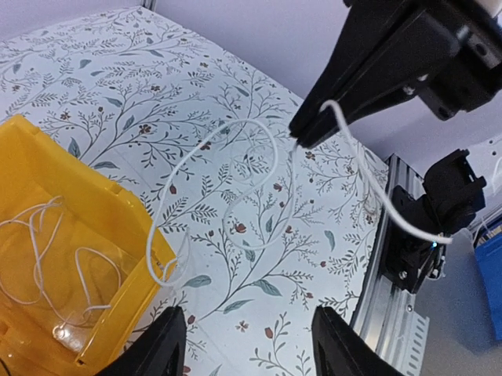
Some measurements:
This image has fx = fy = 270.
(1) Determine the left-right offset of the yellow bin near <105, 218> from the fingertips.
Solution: left 10.8 cm
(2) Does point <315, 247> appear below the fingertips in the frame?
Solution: no
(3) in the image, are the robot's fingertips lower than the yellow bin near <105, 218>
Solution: yes
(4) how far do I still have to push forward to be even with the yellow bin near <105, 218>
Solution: 8.9 cm
